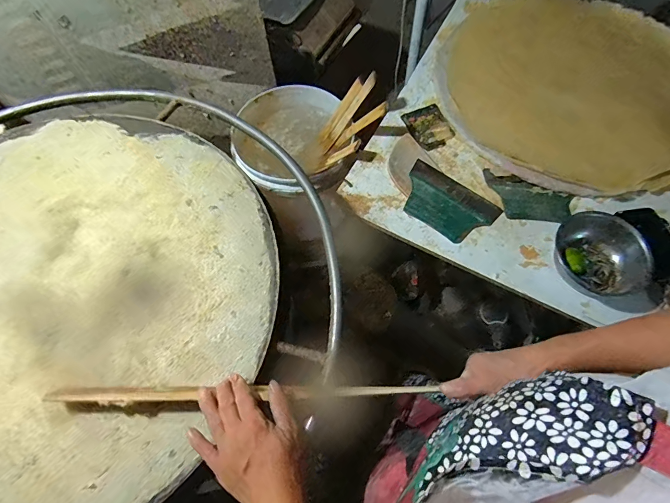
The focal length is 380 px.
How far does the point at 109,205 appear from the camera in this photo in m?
0.593

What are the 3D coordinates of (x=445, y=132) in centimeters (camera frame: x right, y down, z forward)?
(25.2, -27.1, 84.9)

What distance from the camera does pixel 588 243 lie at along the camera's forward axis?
722 mm

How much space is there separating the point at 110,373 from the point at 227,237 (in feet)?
0.751

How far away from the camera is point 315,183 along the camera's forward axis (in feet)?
2.683

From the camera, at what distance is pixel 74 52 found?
0.817 meters

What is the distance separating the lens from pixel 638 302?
0.668 meters

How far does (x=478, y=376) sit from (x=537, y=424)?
0.724 feet

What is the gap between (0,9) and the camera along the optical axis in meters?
0.728

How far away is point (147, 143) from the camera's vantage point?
64.9 cm

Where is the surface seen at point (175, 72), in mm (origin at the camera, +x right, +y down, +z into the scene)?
(-382, -429, 916)

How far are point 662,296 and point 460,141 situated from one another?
0.491 metres

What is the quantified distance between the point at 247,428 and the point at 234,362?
0.114 meters

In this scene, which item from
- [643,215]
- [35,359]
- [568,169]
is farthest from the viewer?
[568,169]

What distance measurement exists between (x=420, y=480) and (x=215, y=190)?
1.628 feet

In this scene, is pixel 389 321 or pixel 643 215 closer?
pixel 643 215

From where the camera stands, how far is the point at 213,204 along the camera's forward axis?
0.594 metres

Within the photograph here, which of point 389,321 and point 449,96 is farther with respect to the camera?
point 389,321

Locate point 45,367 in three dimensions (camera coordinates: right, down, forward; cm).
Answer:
(-36.6, 14.7, 48.9)

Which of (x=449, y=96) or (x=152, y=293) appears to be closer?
(x=152, y=293)

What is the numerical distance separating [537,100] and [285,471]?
87.5cm

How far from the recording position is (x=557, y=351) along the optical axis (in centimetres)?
40.6

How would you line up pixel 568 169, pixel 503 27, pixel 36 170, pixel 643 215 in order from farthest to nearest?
pixel 503 27 > pixel 568 169 > pixel 643 215 > pixel 36 170
